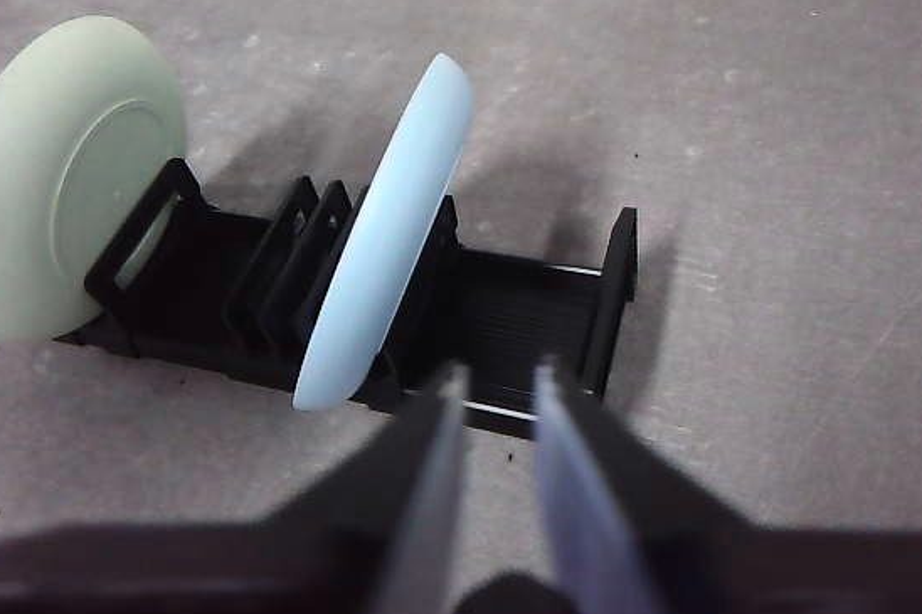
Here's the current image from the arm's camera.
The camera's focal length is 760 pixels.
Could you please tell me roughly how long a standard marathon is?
About 42 kilometres.
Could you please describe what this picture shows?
A gripper's two fingers point towards a black rack on a greyish surface, with a light blue plate and a pale green plate standing upright in it.
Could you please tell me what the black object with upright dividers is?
It is a dish rack.
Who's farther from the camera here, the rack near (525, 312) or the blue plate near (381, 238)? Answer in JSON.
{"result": "rack"}
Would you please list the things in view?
A pale green plate, a light blue plate, a black rack, a gripper and a greyish surface are in view.
